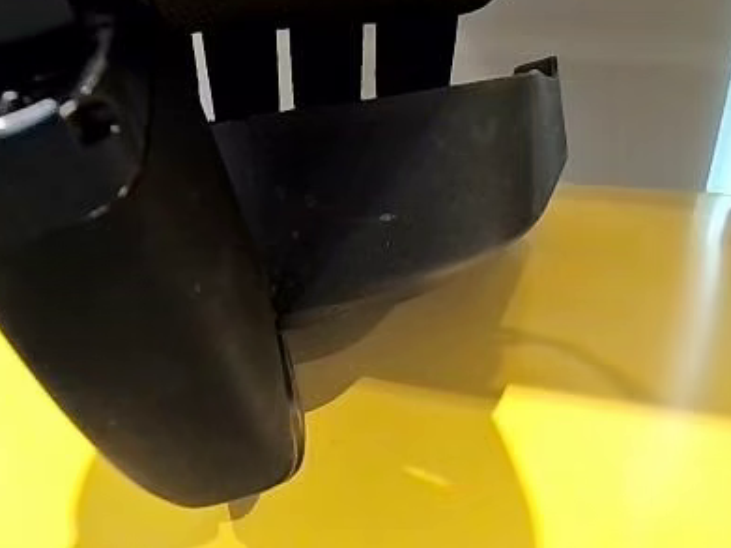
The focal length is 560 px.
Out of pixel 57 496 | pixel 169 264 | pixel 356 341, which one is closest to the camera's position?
pixel 169 264

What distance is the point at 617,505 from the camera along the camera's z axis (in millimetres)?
96

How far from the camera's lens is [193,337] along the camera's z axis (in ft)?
0.19

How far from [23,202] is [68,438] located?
77 mm

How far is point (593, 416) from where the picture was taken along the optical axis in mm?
121

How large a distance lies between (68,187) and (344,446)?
0.07 m

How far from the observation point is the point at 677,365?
0.481ft

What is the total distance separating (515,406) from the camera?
4.79 inches

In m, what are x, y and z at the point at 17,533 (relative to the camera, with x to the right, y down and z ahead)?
(-0.053, 0.040, 0.082)

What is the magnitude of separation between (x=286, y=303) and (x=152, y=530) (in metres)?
0.04

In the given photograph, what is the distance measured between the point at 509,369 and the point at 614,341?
37mm

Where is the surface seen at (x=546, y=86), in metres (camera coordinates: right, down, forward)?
(0.036, -0.038, 0.118)

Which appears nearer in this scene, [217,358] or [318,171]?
[217,358]

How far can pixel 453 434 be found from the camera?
0.11 metres

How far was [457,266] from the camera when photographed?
98 mm

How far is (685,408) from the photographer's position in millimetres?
127

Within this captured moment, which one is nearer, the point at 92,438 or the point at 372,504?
the point at 92,438

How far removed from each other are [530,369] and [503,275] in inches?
2.87

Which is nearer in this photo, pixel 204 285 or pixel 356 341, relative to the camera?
pixel 204 285

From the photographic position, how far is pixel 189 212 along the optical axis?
0.184ft

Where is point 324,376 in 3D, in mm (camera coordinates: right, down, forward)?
(-9, 23, 126)

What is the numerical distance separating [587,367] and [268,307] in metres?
0.09

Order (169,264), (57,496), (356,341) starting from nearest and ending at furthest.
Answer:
(169,264)
(57,496)
(356,341)
